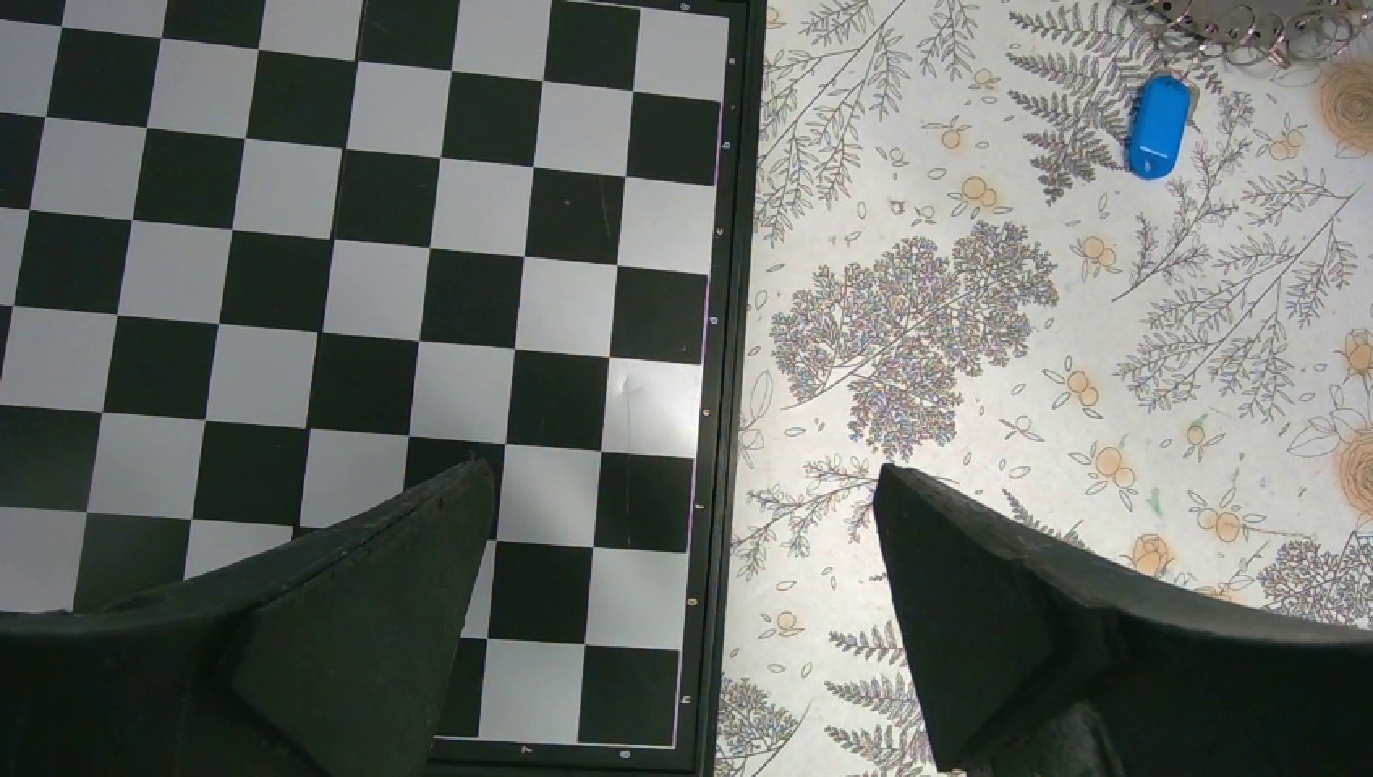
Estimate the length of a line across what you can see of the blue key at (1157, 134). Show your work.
Actual size ≈ 4.7 cm
Edge pixels: (1146, 176), (1173, 76)
Size in pixels = √((1173 - 1146)² + (176 - 76)²) = 104 px
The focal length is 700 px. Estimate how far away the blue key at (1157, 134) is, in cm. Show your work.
Distance = focal length · actual size / size in pixels = 700 · 4.7 / 104 = 31.6 cm
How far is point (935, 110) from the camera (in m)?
0.31
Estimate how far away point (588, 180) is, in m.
0.27
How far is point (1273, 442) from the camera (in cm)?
30.6
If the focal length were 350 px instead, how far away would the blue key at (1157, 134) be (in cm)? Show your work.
Distance = focal length · actual size / size in pixels = 350 · 4.7 / 104 = 15.8 cm
